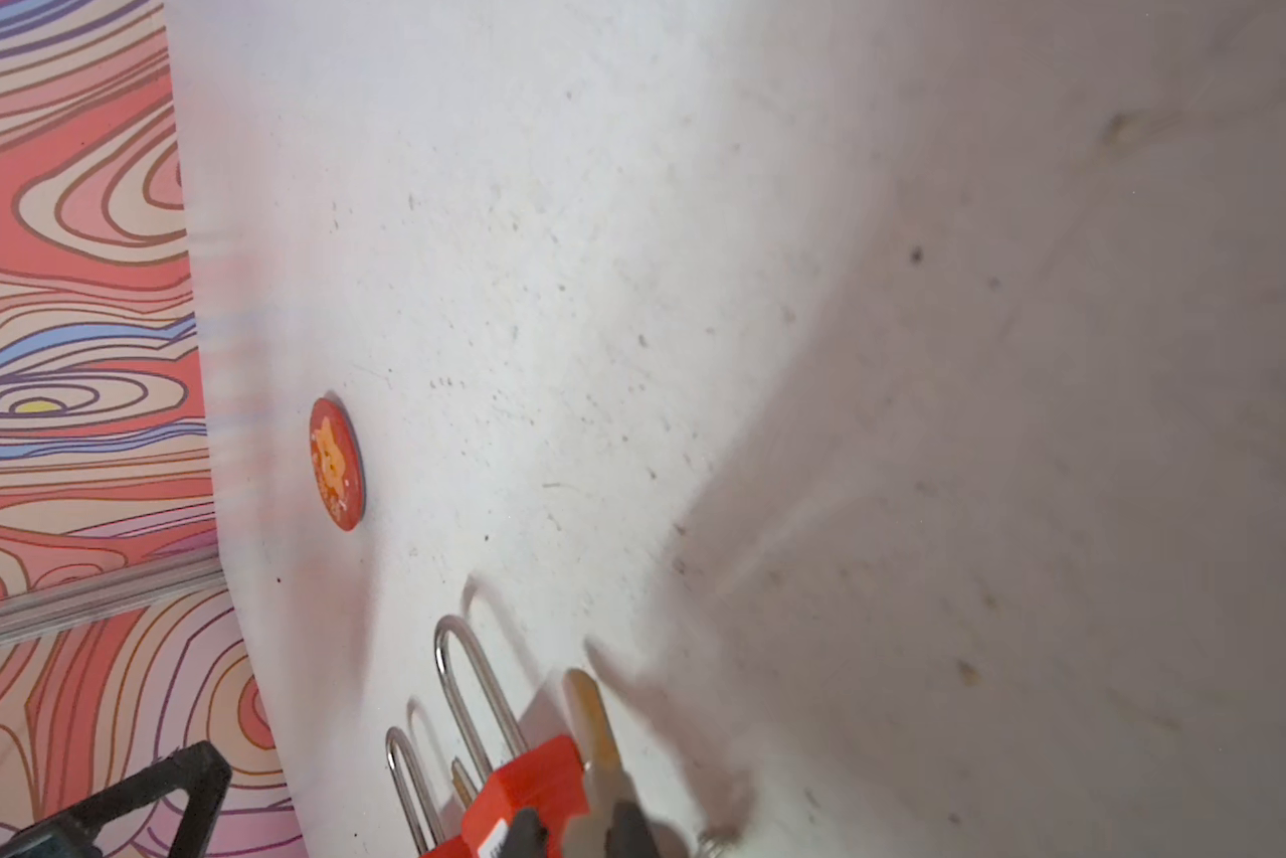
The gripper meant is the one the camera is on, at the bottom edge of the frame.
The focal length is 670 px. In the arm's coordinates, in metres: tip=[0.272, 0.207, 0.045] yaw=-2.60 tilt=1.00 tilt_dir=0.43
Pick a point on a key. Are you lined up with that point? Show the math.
Key: pixel (594, 721)
Where the gripper would land if it went straight down: (724, 739)
Error right in the picture ≈ -0.026 m
Error up in the picture ≈ -0.012 m, ignoring height (the point only appears above the landing spot because of the viewpoint)
Picture right, in the arm's axes = (cos(yaw), sin(yaw)) = (cos(-2.60), sin(-2.60)) = (-0.857, -0.516)
Picture up, in the arm's axes = (-sin(yaw), cos(yaw)) = (0.516, -0.857)
Move = error right × picture right + error up × picture up = -0.026 × (-0.857, -0.516) + (-0.012) × (0.516, -0.857) = (0.016, 0.024) m
Goal = tip + move = (0.272, 0.207) + (0.016, 0.024) = (0.288, 0.231) m
Distance to move = √(0.016² + 0.024²) = 0.029 m
Lined up (within 0.02 m)? 0.029 ≥ 0.02, so no
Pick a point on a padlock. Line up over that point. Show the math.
Padlock: pixel (536, 780)
Where the gripper would land if it went straight down: (724, 739)
Error right in the picture ≈ -0.039 m
Error up in the picture ≈ -0.034 m
Picture right, in the arm's axes = (cos(yaw), sin(yaw)) = (cos(-2.60), sin(-2.60)) = (-0.857, -0.516)
Picture up, in the arm's axes = (-sin(yaw), cos(yaw)) = (0.516, -0.857)
Move = error right × picture right + error up × picture up = -0.039 × (-0.857, -0.516) + (-0.034) × (0.516, -0.857) = (0.016, 0.049) m
Goal = tip + move = (0.272, 0.207) + (0.016, 0.049) = (0.288, 0.256) m
Distance to move = √(0.016² + 0.049²) = 0.052 m
Lined up to begin with (within 0.02 m)? 0.052 ≥ 0.02, so no
